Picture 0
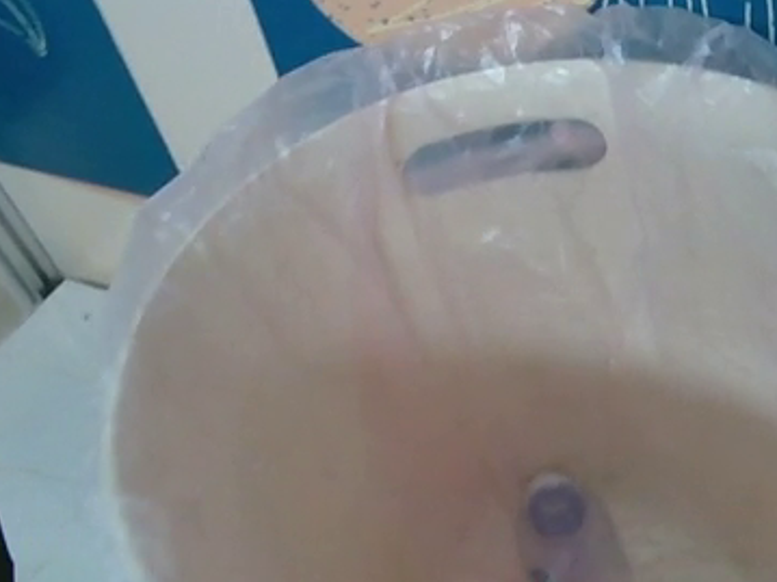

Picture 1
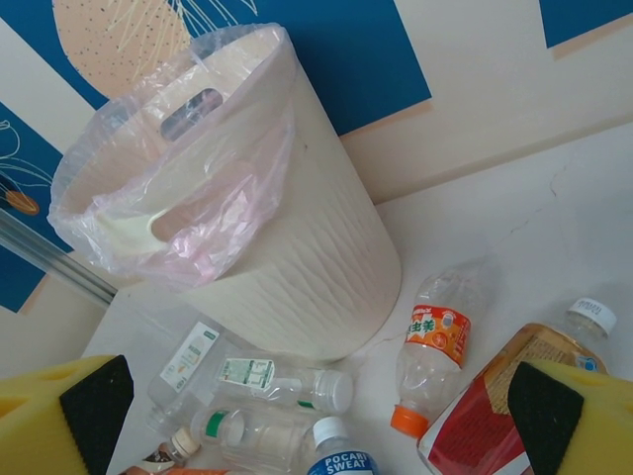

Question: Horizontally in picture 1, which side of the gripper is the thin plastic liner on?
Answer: Left

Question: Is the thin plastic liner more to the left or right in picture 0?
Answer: Right

